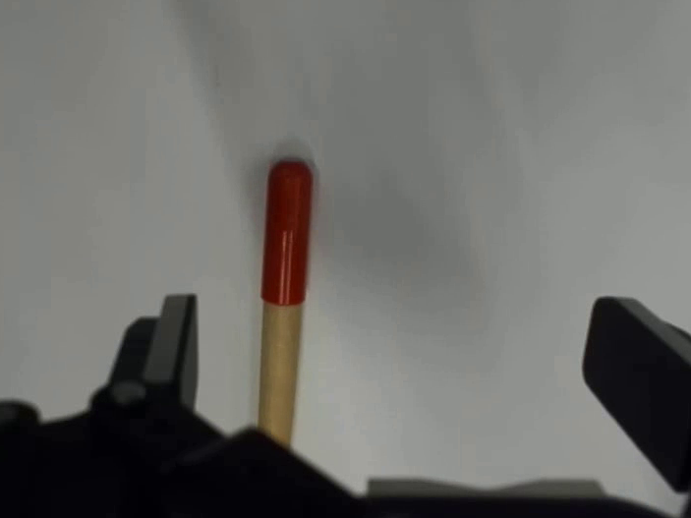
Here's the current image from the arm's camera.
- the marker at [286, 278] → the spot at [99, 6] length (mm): 113
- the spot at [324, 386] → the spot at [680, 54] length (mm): 158
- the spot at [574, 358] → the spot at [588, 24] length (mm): 110
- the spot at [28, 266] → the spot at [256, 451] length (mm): 202
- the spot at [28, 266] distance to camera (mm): 262
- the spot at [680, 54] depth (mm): 232
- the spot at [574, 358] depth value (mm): 259
